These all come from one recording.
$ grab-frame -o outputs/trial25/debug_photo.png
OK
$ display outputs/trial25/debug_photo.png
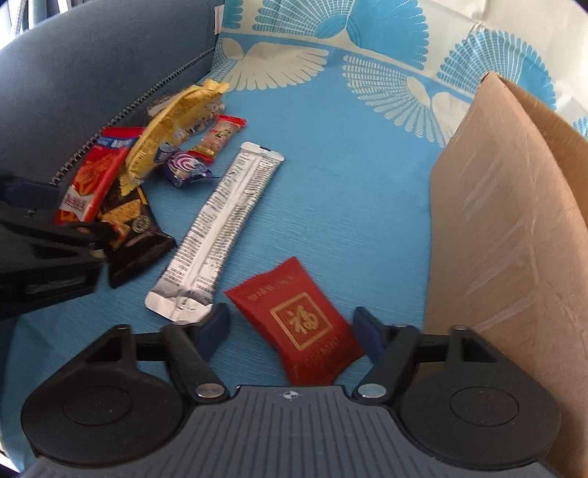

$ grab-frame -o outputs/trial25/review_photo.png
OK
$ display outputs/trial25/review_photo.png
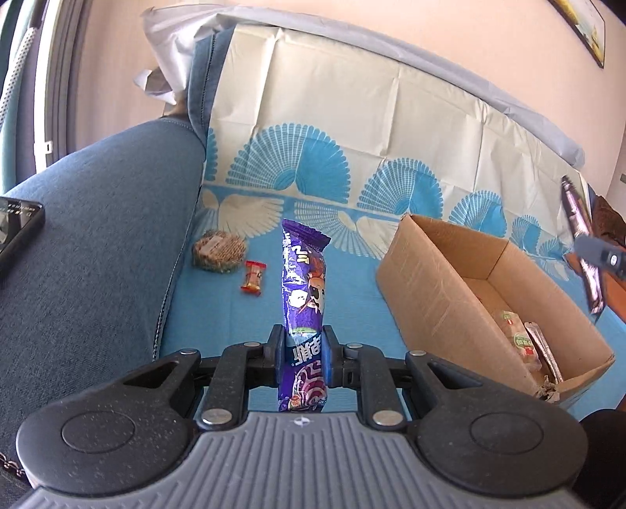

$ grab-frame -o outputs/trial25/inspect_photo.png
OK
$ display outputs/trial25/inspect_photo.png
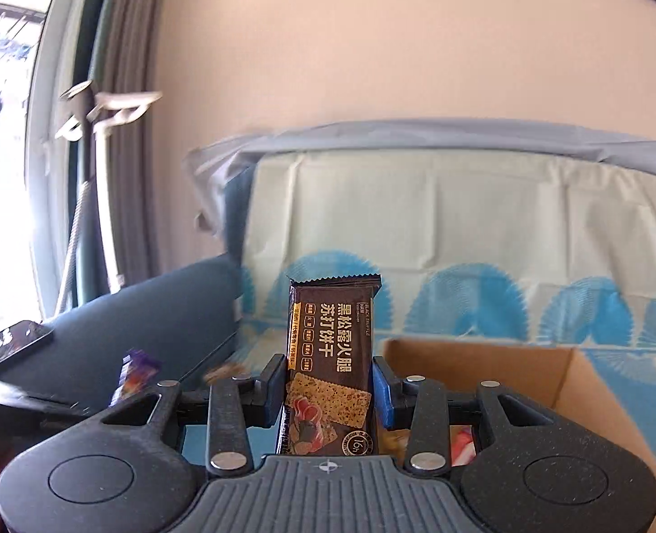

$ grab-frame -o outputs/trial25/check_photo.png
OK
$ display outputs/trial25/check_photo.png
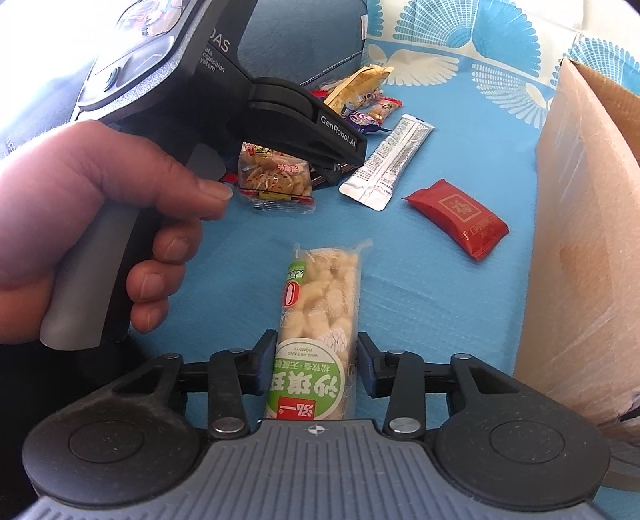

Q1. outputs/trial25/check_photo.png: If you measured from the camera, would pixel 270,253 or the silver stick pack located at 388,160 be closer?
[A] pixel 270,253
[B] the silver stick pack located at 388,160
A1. [A] pixel 270,253

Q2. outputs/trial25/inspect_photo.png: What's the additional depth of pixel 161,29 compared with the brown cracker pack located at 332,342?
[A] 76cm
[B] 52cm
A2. [A] 76cm

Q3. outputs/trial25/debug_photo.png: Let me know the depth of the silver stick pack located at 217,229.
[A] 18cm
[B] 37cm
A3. [A] 18cm

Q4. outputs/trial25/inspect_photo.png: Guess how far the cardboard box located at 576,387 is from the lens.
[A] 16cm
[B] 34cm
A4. [B] 34cm

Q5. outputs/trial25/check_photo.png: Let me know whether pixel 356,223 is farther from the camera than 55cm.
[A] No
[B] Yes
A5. [A] No

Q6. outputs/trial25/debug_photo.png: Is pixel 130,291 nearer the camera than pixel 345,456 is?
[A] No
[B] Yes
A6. [A] No

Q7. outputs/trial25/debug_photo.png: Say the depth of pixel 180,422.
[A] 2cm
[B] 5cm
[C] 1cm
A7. [B] 5cm

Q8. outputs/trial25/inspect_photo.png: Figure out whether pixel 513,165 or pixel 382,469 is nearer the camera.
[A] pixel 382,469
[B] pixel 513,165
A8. [A] pixel 382,469

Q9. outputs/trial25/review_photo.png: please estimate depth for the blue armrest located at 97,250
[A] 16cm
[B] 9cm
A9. [A] 16cm

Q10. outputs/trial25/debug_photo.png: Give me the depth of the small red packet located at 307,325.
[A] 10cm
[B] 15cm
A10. [B] 15cm

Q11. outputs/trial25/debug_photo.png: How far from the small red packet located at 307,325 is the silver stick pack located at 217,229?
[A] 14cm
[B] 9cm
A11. [B] 9cm

